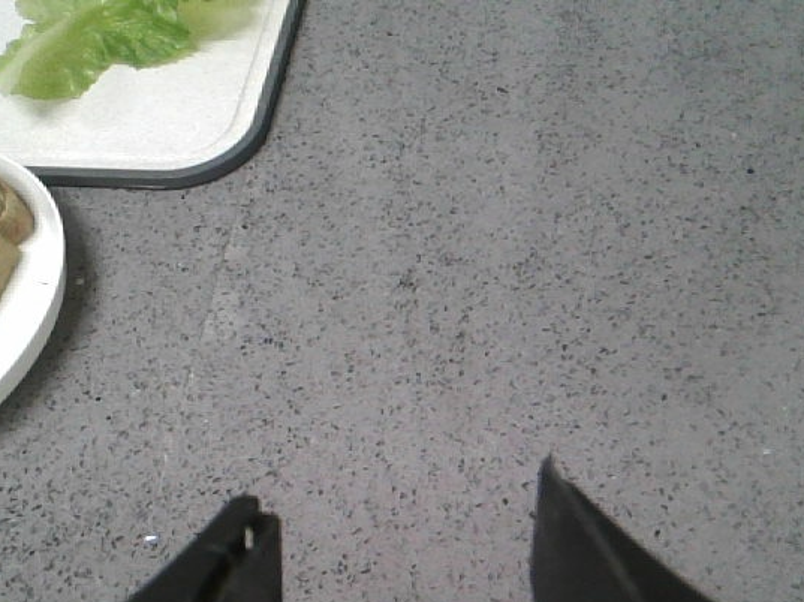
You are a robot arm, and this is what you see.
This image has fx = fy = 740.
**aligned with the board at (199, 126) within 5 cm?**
No

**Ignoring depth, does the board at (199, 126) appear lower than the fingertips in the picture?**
No.

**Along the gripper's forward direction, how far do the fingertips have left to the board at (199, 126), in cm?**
Around 28.8 cm forward.

